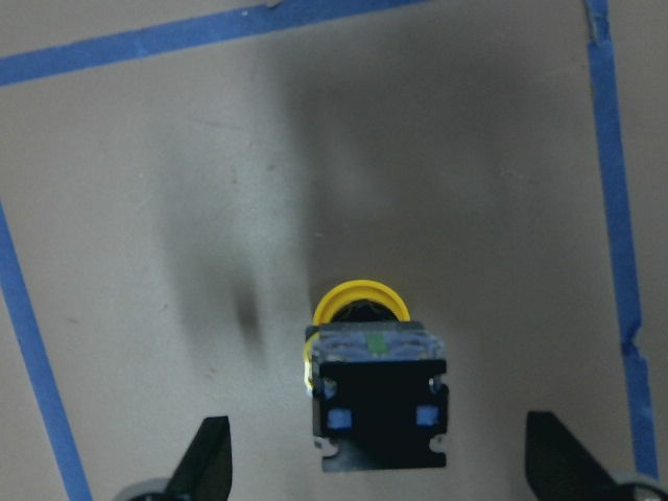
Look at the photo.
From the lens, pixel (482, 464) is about 21.2cm away.
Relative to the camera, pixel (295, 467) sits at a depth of 21.0cm.
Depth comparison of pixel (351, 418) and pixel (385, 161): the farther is pixel (385, 161).
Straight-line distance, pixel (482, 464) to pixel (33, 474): 19.4cm.
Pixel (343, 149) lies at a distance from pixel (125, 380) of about 13.1cm.
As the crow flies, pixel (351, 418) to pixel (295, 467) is 10.4cm.
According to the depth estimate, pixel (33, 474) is 20.7cm from the camera.
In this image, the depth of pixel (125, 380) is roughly 20.2cm.
